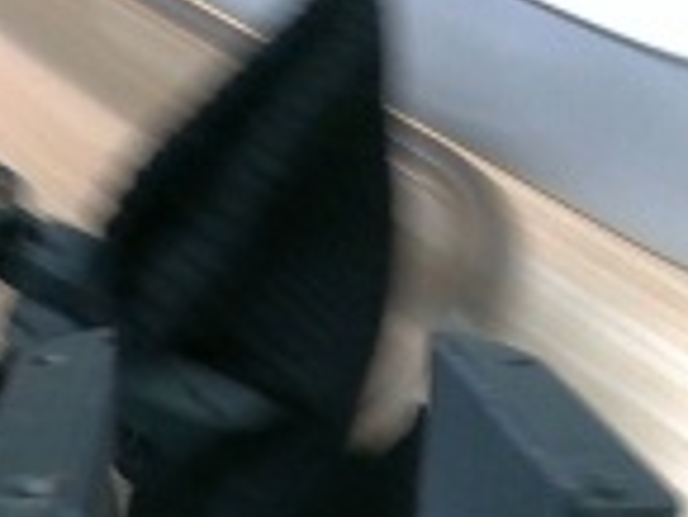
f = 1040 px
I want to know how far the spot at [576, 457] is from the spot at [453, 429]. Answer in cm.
1.8
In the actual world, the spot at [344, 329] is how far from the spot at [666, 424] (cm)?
7.4
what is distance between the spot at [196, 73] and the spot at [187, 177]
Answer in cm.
14.3
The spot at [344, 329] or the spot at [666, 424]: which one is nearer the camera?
spot at [344, 329]
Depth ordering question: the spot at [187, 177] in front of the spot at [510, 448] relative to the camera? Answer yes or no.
no
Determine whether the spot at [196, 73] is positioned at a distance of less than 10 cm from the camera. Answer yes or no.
no
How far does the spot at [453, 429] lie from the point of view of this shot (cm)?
9.5
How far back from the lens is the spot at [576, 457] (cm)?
7.9
